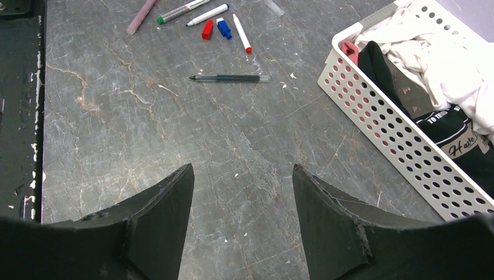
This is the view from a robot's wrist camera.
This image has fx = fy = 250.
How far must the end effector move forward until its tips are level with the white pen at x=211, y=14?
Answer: Around 34.4 cm
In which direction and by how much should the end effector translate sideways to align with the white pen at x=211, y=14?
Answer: Left: 5.5 cm
